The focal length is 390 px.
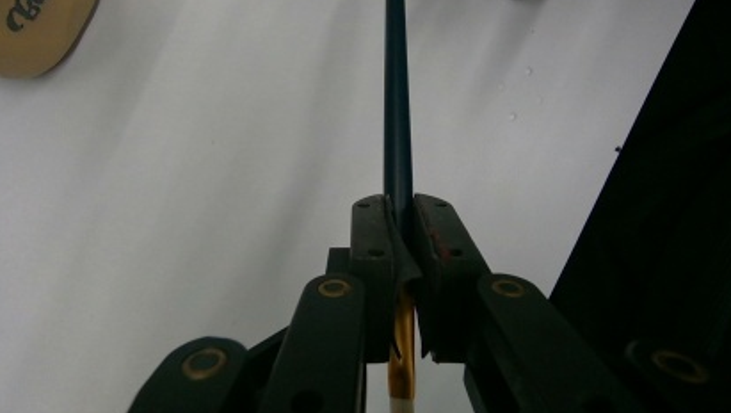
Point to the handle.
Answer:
[397,93]

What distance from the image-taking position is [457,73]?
18.3cm

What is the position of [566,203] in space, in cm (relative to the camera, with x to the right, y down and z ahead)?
(9.8, -0.1, 18.8)

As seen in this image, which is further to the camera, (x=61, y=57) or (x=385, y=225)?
(x=61, y=57)

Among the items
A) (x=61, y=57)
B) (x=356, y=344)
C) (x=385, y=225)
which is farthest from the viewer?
(x=61, y=57)

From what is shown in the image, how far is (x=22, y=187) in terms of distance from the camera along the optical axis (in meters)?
0.179

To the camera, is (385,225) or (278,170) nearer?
(385,225)

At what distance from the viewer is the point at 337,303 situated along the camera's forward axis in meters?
0.066

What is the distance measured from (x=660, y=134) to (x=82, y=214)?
317 mm

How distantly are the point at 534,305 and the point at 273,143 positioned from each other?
14.4 centimetres

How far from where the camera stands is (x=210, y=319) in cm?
18.5

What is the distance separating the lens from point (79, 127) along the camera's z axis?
178 mm

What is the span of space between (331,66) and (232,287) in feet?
0.377

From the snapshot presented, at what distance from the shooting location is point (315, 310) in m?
0.064

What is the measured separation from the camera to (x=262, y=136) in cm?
18.1

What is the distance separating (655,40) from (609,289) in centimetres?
14.6

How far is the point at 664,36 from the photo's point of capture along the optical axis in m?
0.186

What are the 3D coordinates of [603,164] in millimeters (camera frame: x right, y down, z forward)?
(116, -20, 187)
